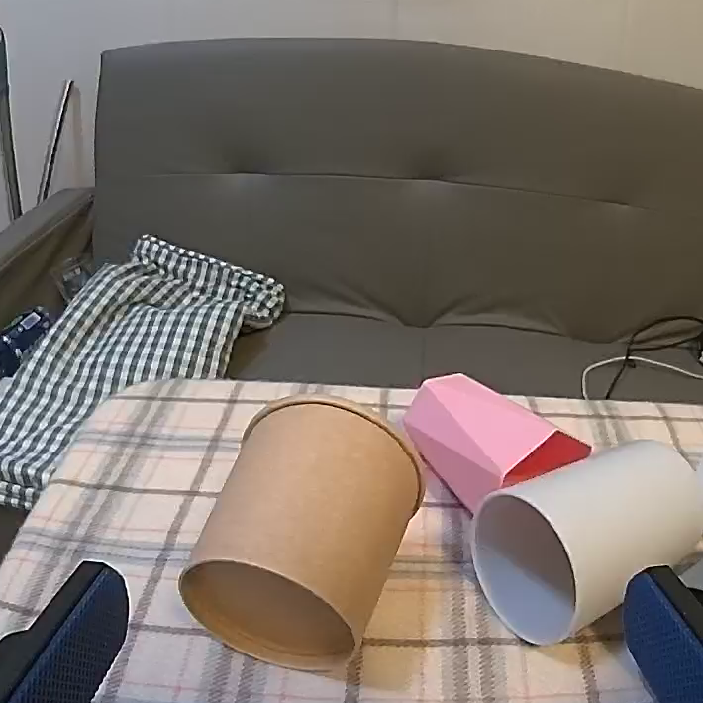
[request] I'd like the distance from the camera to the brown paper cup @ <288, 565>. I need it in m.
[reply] 0.199
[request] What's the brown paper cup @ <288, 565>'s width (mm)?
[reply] 71
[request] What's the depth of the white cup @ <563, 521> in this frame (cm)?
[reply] 22.7
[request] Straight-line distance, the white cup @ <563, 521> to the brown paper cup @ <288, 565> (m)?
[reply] 0.107
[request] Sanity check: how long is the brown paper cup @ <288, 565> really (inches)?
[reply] 4.6
